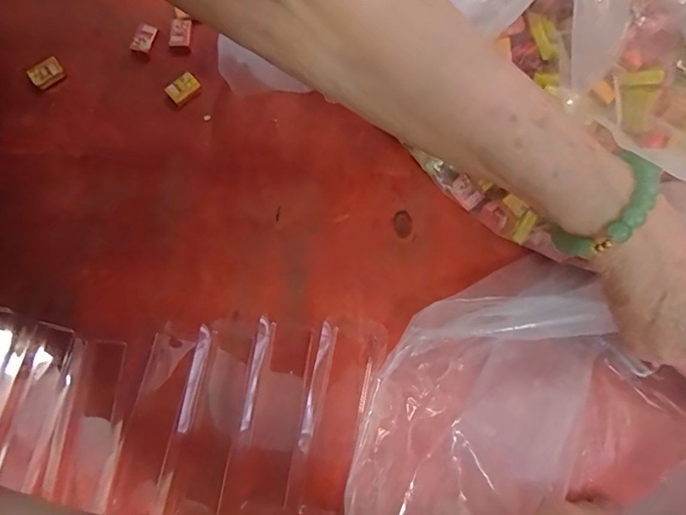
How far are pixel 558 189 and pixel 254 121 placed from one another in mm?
240

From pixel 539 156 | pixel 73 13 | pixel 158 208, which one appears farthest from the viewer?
pixel 73 13

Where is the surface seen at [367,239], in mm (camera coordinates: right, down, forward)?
(18, -14, 326)

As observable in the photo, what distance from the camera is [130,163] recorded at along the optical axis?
0.346 m

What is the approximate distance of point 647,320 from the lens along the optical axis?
0.221 meters

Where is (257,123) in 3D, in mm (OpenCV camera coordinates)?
(-70, -110, 350)

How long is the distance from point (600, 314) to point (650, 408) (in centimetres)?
9.3

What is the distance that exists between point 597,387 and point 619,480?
61 millimetres

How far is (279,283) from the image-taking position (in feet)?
1.060

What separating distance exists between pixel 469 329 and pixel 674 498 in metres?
0.176

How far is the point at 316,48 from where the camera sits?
0.215m

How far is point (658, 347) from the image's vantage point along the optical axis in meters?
0.226

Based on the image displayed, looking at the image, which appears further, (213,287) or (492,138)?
(213,287)

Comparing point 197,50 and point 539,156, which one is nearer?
point 539,156

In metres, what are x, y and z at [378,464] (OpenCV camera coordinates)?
(0.023, 0.134, 0.278)

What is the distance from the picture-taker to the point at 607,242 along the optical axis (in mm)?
205

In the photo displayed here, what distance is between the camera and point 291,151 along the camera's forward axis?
0.345 meters

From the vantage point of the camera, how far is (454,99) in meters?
0.204

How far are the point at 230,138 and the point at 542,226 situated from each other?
0.248m

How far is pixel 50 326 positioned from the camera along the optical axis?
312 mm

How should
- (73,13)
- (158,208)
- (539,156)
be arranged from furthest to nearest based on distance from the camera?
(73,13), (158,208), (539,156)

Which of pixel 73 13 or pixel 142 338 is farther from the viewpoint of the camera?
pixel 73 13

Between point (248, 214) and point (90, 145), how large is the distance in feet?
0.462
